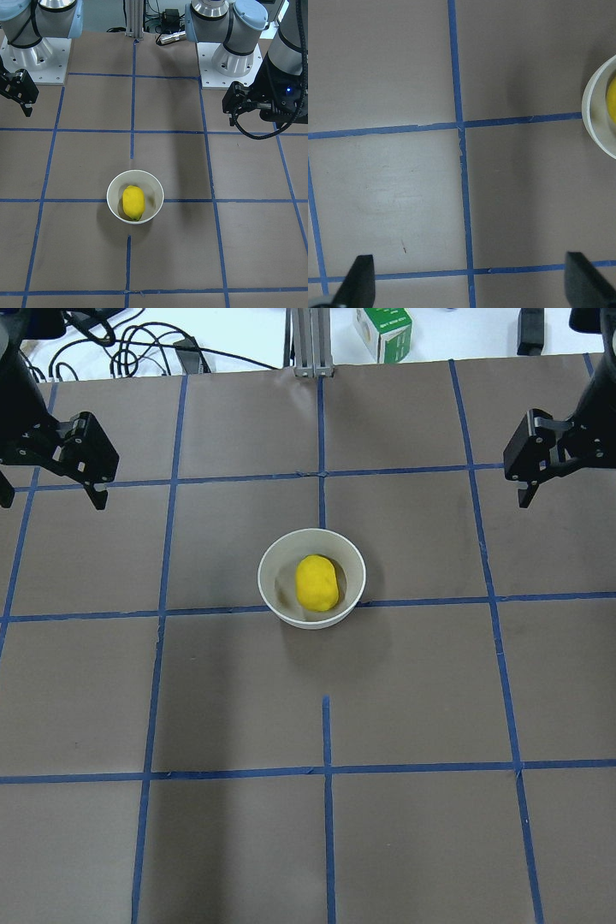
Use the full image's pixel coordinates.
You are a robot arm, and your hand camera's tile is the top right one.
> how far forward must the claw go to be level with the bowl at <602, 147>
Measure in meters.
Roughly 0.236 meters.
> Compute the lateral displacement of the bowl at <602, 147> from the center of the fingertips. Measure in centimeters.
Probably 18.6 centimeters to the right.
